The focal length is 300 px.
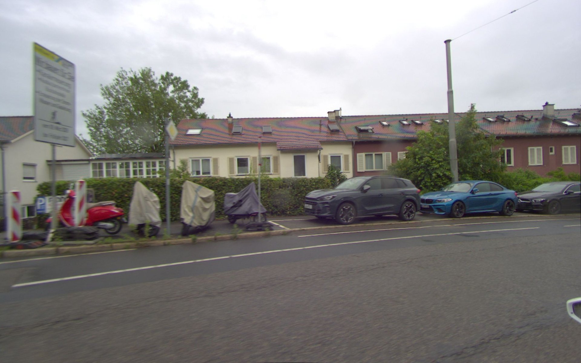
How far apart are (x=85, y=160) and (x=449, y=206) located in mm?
24381

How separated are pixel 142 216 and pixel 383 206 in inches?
296

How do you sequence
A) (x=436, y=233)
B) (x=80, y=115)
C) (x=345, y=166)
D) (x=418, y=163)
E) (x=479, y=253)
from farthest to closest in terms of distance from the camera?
(x=345, y=166) → (x=418, y=163) → (x=436, y=233) → (x=80, y=115) → (x=479, y=253)

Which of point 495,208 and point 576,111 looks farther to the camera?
point 576,111

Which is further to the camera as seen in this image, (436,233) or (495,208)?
(495,208)

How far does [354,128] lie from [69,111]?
2171 cm

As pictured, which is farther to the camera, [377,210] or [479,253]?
[377,210]

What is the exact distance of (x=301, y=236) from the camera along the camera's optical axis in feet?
26.7

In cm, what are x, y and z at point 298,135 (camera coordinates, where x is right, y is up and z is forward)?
(51, 386, 2464)

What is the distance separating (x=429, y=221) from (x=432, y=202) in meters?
1.23

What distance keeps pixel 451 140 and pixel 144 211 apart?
14742 millimetres

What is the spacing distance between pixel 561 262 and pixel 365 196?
5.27 meters

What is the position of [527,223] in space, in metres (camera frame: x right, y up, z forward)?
(8.03, -1.32, 10.20)

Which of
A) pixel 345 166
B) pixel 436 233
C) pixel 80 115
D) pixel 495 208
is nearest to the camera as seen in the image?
pixel 80 115

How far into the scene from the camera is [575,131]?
2440 centimetres

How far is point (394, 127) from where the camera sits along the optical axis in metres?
25.7

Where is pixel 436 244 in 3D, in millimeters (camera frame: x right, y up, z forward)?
(3357, -1362, 6978)

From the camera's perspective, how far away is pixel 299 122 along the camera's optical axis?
27093 millimetres

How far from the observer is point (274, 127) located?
25.9 m

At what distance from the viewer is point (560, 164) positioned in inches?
984

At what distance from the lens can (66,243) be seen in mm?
6608

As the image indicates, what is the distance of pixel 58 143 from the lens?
22.9 ft

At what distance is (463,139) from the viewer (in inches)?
667
